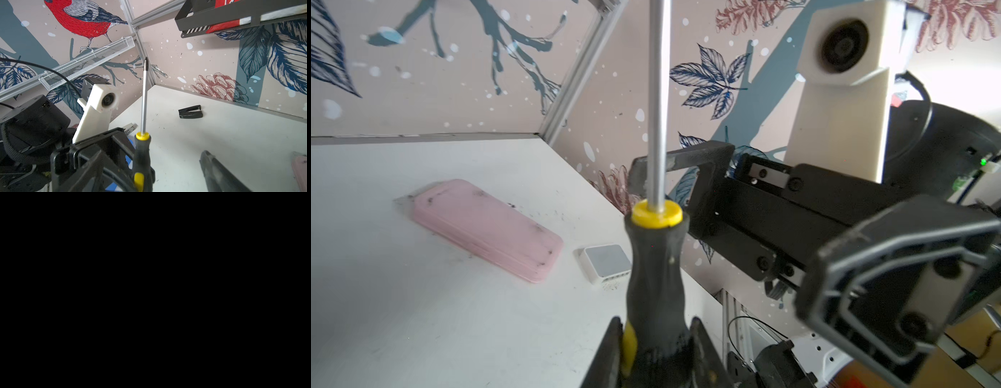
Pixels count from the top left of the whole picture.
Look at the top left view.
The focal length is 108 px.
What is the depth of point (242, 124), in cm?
39.8
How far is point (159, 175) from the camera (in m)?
0.361
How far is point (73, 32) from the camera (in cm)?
51.9
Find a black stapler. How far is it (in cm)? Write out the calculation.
Pixel: (191, 111)
Edge pixels: (179, 116), (201, 111)
Apparent size = √((201 − 179)² + (116 − 111)²) = 23 px
Actual size ≈ 9.8 cm
Depth = focal length × actual size / apparent size = 108 × 9.8 / 23 = 46.0 cm
